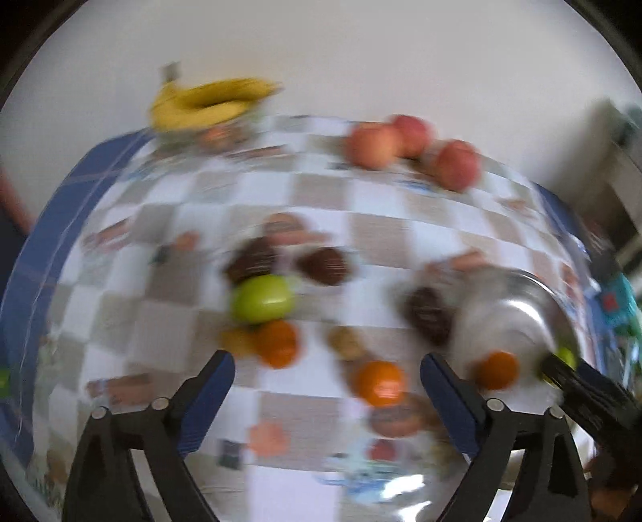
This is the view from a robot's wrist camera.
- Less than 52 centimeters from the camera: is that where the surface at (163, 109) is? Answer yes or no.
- Yes.
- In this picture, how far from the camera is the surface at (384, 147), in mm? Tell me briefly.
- Relative to the camera, the surface at (384, 147) sits at a depth of 271 millimeters.
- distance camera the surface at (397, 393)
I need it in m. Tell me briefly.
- Looking through the camera, the surface at (397, 393) is about 0.159 meters away.
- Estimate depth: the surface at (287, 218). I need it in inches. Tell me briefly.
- From where the picture was taken, the surface at (287, 218) is about 9.9 inches away.
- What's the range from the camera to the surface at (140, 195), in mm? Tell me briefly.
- From the lens, the surface at (140, 195) is about 257 millimeters away.
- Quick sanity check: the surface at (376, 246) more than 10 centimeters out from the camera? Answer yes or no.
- Yes.
